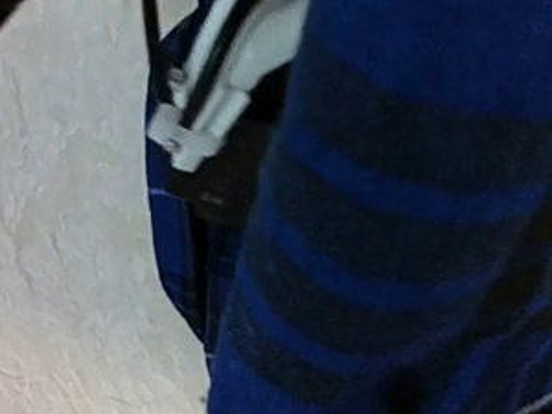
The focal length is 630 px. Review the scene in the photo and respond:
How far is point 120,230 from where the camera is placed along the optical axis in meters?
0.367

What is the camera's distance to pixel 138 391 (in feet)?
1.315

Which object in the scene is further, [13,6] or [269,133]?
[269,133]

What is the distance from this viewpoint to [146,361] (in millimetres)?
387

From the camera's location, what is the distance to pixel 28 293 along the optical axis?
0.454 metres

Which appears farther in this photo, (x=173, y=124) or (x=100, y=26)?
(x=100, y=26)

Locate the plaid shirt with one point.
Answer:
(516, 190)

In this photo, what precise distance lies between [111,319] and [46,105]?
14.3 cm

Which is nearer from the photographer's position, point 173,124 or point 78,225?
point 173,124

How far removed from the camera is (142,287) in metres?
0.369

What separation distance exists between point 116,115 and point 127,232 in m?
0.069

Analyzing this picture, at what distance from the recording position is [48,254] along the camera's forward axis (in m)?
0.421

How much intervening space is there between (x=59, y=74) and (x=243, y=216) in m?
0.242

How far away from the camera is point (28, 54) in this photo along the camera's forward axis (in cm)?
38.3

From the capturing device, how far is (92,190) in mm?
374

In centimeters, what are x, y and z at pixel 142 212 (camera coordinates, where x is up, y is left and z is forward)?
(-0.4, 7.6, 35.1)

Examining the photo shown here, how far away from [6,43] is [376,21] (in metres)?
0.398

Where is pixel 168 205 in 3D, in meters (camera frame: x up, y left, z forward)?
(0.001, 0.051, 0.292)
